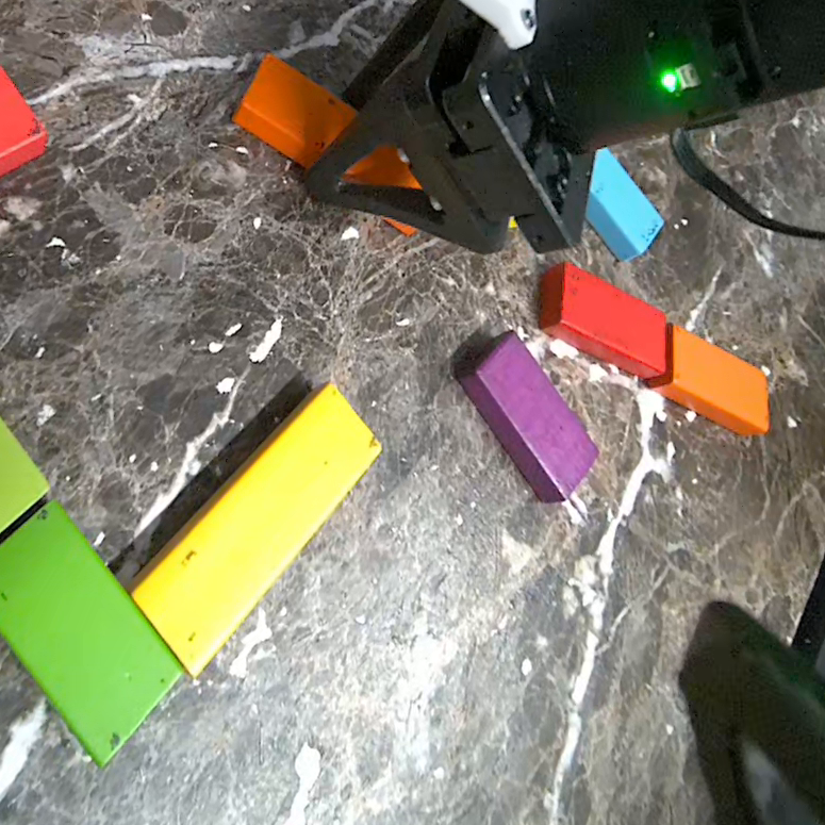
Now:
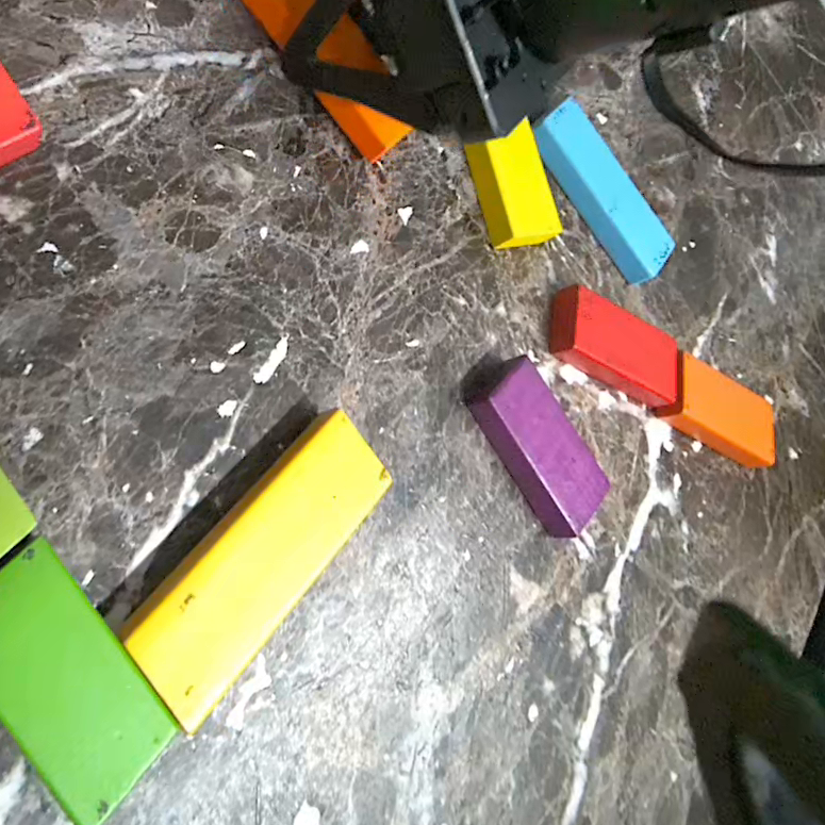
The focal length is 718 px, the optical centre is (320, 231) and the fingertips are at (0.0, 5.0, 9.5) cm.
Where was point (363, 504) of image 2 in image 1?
[354, 470]
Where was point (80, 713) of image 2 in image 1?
[93, 657]
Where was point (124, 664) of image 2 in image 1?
[132, 614]
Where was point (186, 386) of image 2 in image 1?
[187, 366]
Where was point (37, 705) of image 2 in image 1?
[54, 649]
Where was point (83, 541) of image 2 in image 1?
[94, 506]
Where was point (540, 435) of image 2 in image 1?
[528, 406]
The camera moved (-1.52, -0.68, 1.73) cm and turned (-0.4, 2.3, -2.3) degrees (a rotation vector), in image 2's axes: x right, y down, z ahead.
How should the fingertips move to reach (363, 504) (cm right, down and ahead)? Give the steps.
In image 1: (354, 470)
Lens distortion: small
Without the rotation = (354, 470) rotated by (0.4, -2.3, 2.3) degrees = (316, 465)
Disparity in x = 316 - 363 = -47 px
Pixels from centre = 316 - 320 = -4 px
Depth = (focal length * move right - pixels from centre * move ahead) / disparity = (718 * (-1.52) - (-4) * 1.73) / (-47) = (-1091.36 - (-6.92)) / (-47) = -1084.44 / (-47) = 23.1 cm
Right of the camera ~ 1.4 cm
Down from the camera ~ 8.2 cm
Offset = (right, down, depth) - fingertips = (1.4, 8.2, 23.1) - (0.0, 5.0, 9.5) = (1.4, 3.2, 13.6) cm
Between the fingers? no
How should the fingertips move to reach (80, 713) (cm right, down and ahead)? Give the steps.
In image 1: (93, 657)
Lens distortion: small
Without the rotation = (93, 657) rotated by (0.4, -2.3, 2.3) degrees = (45, 646)
Disparity in y = 646 - 713 = -67 px
Pixels from centre = 646 - 231 = 415 px
Depth = (focal length * move down - pixels from centre * move ahead) / disparity = (718 * (-0.68) - 415 * 1.73) / (-67) = (-488.24 - 717.95) / (-67) = -1206.19 / (-67) = 18.0 cm
Right of the camera ~ -6.1 cm
Down from the camera ~ 11.3 cm
Offset = (right, down, depth) - fingertips = (-6.1, 11.3, 18.0) - (0.0, 5.0, 9.5) = (-6.1, 6.3, 8.5) cm
Between the fingers? no
